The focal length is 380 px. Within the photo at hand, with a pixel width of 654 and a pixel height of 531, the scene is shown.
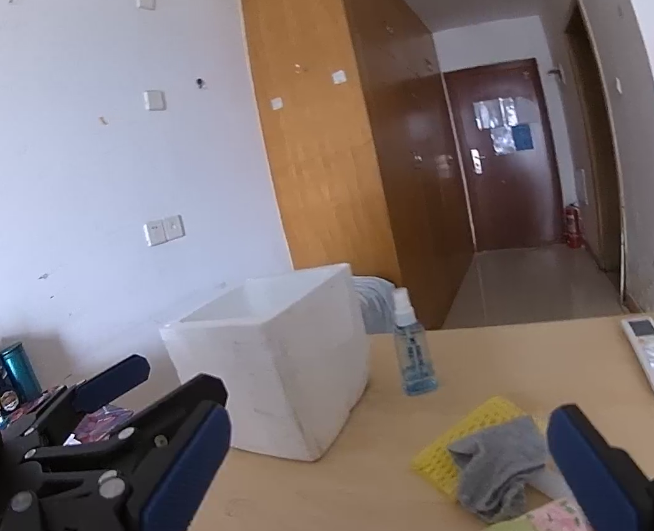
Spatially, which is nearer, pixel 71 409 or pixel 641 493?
pixel 641 493

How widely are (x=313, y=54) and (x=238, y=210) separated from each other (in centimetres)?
84.2

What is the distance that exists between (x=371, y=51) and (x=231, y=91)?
744 mm

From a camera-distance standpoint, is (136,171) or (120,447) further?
(136,171)

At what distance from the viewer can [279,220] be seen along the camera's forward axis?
1996mm

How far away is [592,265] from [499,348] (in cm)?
298.2

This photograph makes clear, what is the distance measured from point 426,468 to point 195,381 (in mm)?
237

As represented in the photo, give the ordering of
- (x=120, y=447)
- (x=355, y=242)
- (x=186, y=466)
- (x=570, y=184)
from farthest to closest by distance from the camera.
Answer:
(x=570, y=184) → (x=355, y=242) → (x=120, y=447) → (x=186, y=466)

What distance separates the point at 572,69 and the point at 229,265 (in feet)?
9.33

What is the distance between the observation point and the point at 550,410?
318mm

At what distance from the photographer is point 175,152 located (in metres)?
1.42

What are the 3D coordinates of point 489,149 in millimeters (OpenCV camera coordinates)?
(1653, -1250, 3613)

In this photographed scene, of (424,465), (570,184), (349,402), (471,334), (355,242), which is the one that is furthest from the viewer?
(570,184)

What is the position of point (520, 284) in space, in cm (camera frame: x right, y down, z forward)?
(150.0, 13.3, 271.5)

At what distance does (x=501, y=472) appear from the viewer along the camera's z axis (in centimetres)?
23.2

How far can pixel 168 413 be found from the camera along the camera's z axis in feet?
0.42

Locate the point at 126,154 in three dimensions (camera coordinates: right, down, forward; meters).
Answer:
(-0.740, -0.407, 1.219)

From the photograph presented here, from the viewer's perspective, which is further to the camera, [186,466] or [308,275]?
[308,275]

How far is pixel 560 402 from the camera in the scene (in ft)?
1.06

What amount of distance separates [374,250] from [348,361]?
141.6 cm

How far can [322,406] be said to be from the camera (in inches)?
14.59

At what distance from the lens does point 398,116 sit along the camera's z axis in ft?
6.75

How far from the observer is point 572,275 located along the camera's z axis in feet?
8.46
